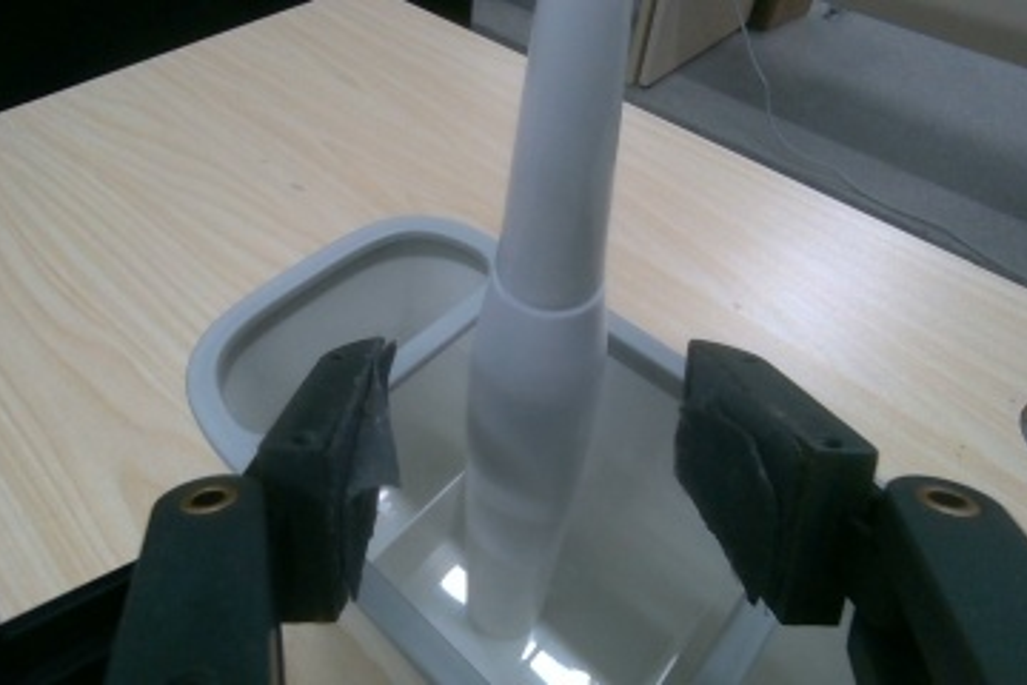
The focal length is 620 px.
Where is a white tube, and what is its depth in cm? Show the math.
Position in the image: (540, 332)
Edges: (482, 310), (604, 322)
Apparent size = sqrt((604 - 482)**2 + (322 - 310)**2) = 123 px
Actual size ~ 1.8 cm
Depth = focal length * actual size / apparent size = 620 * 1.8 / 123 = 9.1 cm
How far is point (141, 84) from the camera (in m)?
0.391
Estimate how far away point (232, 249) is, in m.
0.302
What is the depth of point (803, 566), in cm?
7.1
